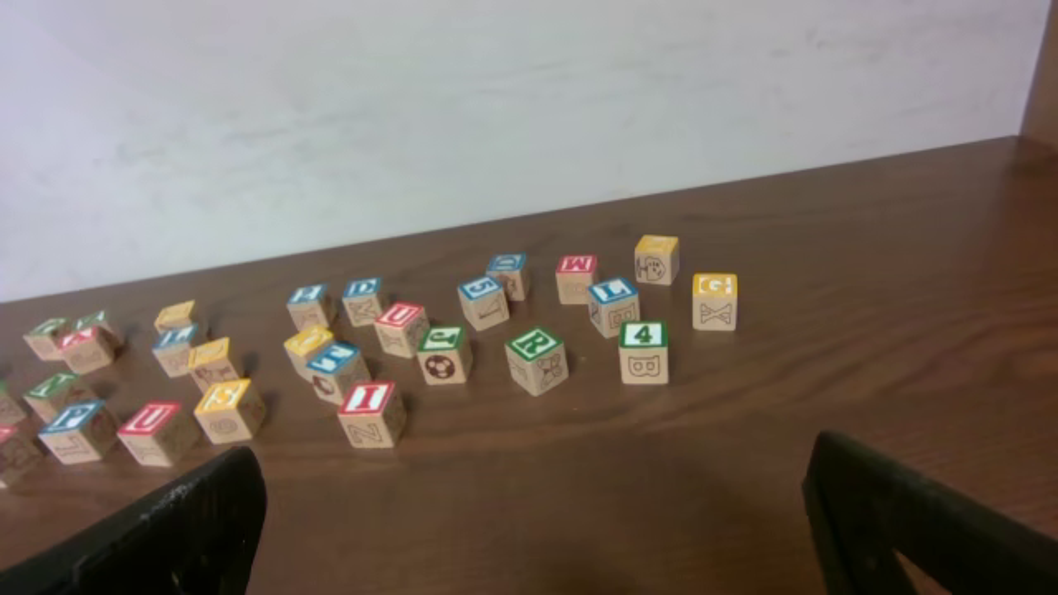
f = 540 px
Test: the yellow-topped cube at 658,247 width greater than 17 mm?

yes

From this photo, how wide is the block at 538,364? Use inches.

Maybe 1.6 in.

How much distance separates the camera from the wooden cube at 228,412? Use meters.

It's roughly 0.355 m from the lens.

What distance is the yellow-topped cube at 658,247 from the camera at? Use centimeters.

Maybe 44.5 cm.

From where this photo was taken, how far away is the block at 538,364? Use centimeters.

Estimated at 34.8 cm.

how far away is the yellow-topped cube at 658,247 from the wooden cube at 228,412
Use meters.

Around 0.342 m, point to point.

